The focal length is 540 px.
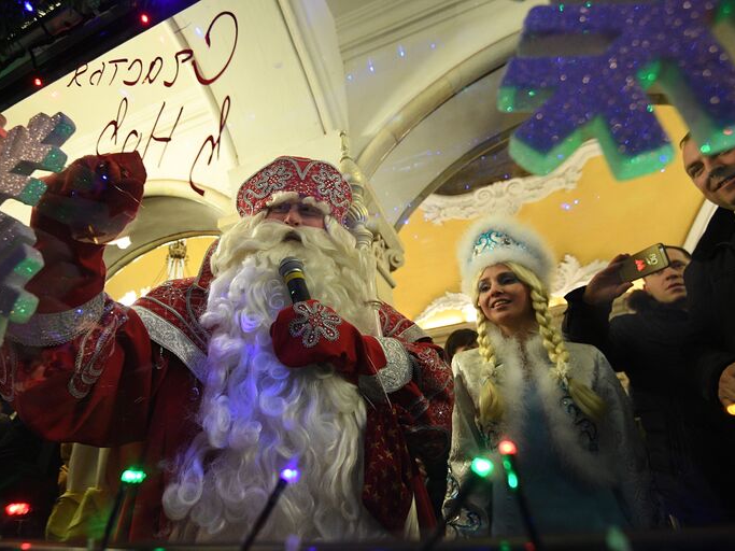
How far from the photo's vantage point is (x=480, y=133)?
47.4 inches

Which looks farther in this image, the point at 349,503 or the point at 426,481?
the point at 426,481

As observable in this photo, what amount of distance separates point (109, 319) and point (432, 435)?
25.4 inches

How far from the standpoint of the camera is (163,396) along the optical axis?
107cm

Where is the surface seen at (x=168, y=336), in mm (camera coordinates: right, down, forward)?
(-407, 124, 1102)

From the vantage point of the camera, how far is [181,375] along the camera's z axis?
1104mm

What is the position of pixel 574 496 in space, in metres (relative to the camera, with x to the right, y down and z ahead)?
(0.27, 0.29, 0.72)

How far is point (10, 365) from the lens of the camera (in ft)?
2.88

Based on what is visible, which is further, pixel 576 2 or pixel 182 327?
pixel 182 327

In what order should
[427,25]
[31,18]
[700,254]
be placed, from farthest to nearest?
[427,25], [31,18], [700,254]

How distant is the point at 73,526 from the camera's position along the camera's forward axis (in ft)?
2.99

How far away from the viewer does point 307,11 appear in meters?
1.81

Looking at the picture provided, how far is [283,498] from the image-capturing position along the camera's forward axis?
88cm

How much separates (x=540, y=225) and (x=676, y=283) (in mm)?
292

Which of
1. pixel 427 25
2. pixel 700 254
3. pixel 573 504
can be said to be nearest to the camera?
pixel 573 504

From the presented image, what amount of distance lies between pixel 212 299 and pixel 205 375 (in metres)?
0.18

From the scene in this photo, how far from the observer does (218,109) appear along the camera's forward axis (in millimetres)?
1845

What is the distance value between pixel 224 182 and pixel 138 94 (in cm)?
89

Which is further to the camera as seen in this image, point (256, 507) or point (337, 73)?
point (337, 73)

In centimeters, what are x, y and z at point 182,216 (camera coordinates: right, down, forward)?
(-94, -30, 274)

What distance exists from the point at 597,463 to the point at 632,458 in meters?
0.06

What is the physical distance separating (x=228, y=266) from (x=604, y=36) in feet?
2.95

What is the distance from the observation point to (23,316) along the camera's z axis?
74cm
